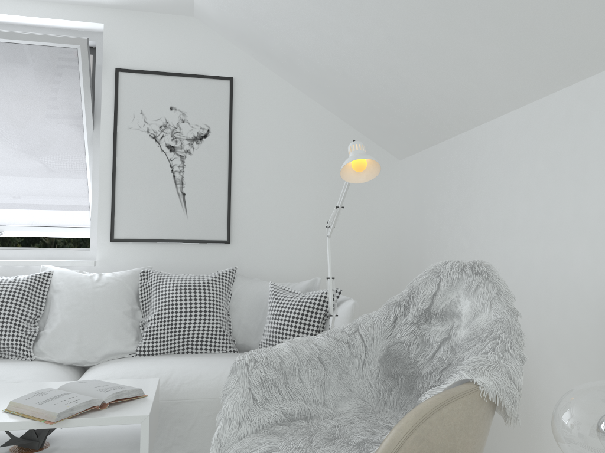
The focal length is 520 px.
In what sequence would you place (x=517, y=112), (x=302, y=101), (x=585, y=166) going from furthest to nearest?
(x=302, y=101) → (x=517, y=112) → (x=585, y=166)

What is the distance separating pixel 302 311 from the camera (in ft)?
8.26

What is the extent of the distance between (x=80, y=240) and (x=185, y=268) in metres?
4.63

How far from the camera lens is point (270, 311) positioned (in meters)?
2.63

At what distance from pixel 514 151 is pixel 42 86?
2714 millimetres

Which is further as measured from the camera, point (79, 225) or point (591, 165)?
point (79, 225)

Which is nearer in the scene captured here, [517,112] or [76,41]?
[517,112]

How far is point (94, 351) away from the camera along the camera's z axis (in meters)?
2.56

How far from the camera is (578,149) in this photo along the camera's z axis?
1.92m

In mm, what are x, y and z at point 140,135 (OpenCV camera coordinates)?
(-1000, -565, 3242)

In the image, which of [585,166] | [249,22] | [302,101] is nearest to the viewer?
[585,166]

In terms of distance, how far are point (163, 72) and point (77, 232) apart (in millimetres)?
1266

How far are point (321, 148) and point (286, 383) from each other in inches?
83.9

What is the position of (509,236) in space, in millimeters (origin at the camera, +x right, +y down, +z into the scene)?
(920, 46, 2326)

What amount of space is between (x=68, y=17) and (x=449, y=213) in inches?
101

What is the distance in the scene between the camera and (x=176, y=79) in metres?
3.30

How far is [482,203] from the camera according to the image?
2.55 meters

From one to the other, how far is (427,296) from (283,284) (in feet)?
4.20

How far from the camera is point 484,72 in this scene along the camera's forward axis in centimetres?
219

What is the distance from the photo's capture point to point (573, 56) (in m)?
1.83

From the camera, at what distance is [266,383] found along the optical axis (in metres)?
1.57

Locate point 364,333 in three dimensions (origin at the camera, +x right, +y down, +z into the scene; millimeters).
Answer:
(208, 362, 1766)

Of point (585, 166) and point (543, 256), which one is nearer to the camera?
point (585, 166)
